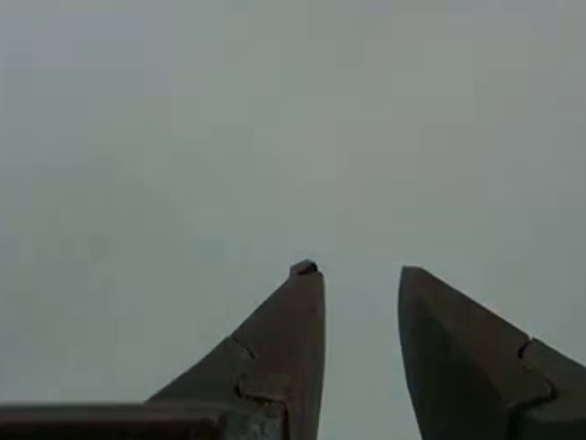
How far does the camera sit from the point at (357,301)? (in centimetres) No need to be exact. Around 28 cm.
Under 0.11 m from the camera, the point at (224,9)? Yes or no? No.
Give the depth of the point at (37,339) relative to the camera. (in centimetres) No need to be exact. Around 25 cm.
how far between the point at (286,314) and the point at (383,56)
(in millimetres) Around 226 mm.
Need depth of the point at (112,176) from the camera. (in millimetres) Around 256 mm.
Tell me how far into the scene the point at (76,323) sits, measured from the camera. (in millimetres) Around 252 mm.
